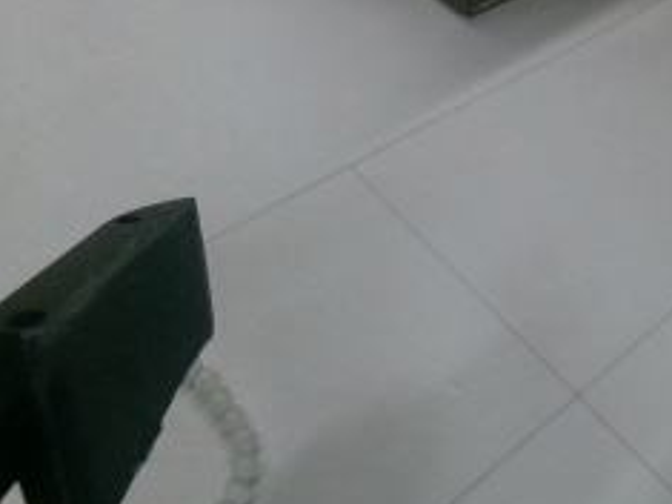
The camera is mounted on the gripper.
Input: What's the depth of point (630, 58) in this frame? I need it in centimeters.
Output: 21.3 cm.
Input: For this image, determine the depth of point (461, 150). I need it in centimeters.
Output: 19.0 cm.
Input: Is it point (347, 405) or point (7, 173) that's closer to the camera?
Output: Point (347, 405).
